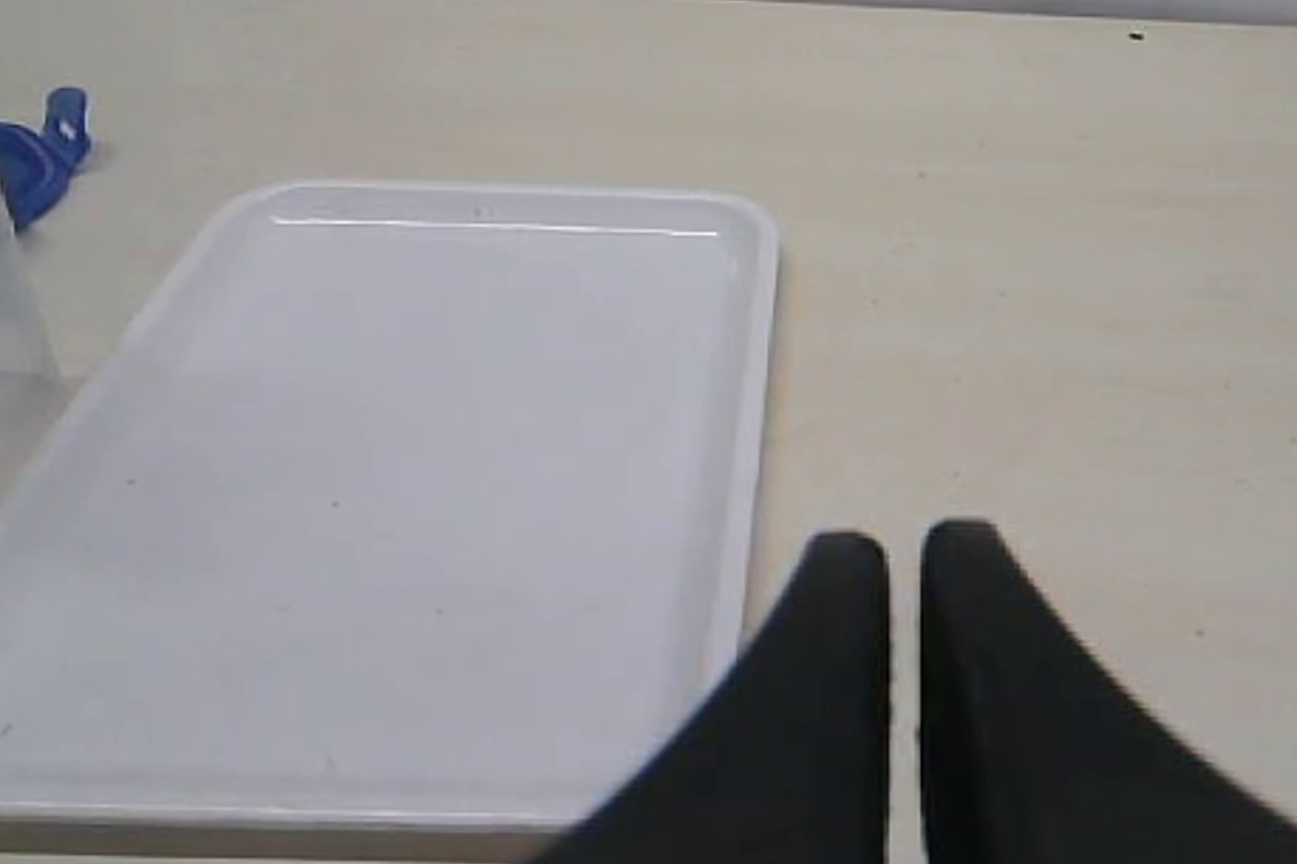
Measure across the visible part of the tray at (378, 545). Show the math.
Real span ≈ 20.8 cm
Edges: (5, 500), (753, 514)
Apparent span = √((753 - 5)² + (514 - 500)²) = 748 px
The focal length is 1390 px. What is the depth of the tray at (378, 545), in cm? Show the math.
Depth = focal length × real span / apparent span = 1390 × 20.8 / 748 = 38.7 cm
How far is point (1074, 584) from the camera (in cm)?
37.9
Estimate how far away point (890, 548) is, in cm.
38.9
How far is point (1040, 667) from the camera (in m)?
0.088
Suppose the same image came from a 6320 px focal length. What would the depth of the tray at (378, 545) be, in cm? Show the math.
Depth = focal length × real span / apparent span = 6320 × 20.8 / 748 = 175.7 cm
